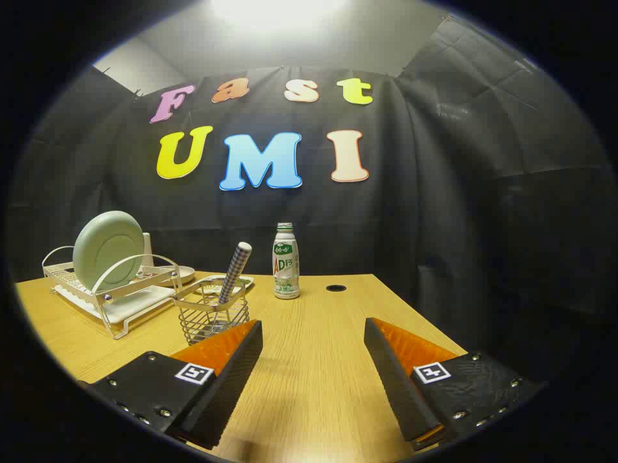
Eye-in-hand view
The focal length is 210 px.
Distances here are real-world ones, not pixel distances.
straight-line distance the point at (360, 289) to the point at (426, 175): 601 mm.
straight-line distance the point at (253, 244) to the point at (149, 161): 818 mm.
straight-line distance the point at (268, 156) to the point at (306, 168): 183 mm.
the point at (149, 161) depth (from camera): 835 mm.
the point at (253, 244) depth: 840 mm.
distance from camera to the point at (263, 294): 501 mm.
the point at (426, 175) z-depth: 746 mm.
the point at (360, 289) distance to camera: 532 mm.
